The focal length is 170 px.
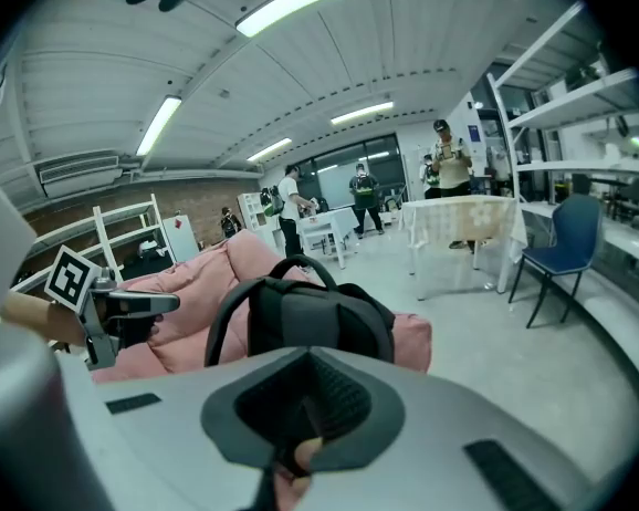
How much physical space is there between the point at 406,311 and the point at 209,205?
4609 millimetres

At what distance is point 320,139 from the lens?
4389 millimetres

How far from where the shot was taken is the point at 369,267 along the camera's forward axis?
2.172 meters

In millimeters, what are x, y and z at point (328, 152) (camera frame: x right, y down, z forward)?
(302, -3101, 4599)

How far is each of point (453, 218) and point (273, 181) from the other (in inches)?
205.80

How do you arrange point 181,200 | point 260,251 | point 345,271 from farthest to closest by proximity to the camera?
1. point 181,200
2. point 345,271
3. point 260,251

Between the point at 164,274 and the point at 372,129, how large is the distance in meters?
5.290

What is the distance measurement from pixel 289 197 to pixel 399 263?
1686 mm

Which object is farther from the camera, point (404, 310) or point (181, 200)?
point (181, 200)

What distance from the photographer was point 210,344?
229mm

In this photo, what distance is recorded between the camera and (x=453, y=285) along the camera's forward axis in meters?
1.303

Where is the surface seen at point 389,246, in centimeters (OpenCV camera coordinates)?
(121.7, -16.9, 279.5)

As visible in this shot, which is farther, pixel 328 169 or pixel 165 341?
pixel 328 169

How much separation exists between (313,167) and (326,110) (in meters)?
2.313

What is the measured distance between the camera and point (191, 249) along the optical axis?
106.56 inches

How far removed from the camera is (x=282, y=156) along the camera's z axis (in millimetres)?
4837

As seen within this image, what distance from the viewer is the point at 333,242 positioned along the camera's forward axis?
358.5 cm

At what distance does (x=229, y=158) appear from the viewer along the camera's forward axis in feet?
11.290

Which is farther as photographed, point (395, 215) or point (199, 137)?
point (395, 215)

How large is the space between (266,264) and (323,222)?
1.683 meters

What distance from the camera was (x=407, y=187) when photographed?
4.118 metres

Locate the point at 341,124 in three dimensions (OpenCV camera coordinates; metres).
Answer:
(0.578, -3.359, 3.691)

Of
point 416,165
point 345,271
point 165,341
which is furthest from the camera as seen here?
point 416,165
